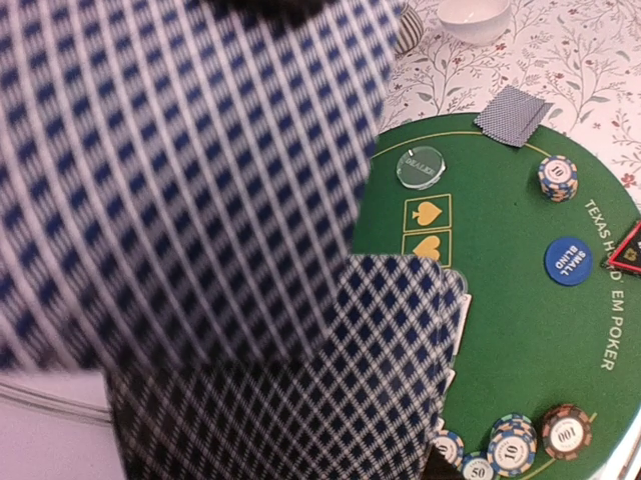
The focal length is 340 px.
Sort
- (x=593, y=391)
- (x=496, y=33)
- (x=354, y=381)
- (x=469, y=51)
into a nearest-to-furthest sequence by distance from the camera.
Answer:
1. (x=354, y=381)
2. (x=593, y=391)
3. (x=496, y=33)
4. (x=469, y=51)

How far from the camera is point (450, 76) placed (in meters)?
0.446

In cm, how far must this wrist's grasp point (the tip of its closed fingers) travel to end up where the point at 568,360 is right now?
25.6

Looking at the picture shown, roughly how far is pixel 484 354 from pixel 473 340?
0.69 inches

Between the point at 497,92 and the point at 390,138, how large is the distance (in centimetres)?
16.5

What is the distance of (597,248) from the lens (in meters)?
0.245

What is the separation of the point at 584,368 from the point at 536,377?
0.147 ft

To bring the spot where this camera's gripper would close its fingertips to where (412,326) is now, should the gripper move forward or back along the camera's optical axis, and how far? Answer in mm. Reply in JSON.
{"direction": "back", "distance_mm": 39}

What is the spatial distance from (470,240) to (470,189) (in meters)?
0.063

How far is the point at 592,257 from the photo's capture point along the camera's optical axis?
24.5 cm

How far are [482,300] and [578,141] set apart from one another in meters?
0.216

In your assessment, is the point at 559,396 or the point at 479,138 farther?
the point at 479,138

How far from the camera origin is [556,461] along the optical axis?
0.190m

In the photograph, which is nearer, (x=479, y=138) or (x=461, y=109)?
(x=479, y=138)

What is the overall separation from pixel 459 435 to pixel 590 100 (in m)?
0.403

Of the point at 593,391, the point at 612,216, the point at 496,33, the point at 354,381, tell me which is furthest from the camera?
the point at 496,33

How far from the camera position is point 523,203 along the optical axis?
1.013ft

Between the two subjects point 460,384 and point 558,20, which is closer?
point 460,384

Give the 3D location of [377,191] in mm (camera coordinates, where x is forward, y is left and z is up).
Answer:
(425, -75, 56)

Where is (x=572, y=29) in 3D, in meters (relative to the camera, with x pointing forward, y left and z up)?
(0.351, -0.386, 0.314)

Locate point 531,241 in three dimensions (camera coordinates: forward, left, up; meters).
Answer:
(0.288, -0.208, -0.005)

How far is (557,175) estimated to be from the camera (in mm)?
271

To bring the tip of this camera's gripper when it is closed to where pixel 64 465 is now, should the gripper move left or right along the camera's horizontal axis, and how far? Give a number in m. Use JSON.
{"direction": "left", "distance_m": 0.410}

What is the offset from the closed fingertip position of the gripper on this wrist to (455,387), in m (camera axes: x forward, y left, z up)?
(0.179, -0.124, -0.086)

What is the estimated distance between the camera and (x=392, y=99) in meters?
0.492

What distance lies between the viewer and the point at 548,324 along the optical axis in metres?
0.248

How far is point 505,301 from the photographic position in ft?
0.922
